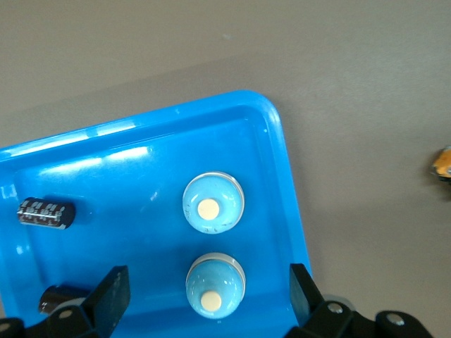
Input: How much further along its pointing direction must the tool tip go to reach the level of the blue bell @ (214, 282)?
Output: 0.095 m in the pointing direction.
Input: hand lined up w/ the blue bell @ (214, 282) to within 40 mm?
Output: nope
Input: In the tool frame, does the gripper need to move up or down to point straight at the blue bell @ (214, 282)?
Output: Shift down.
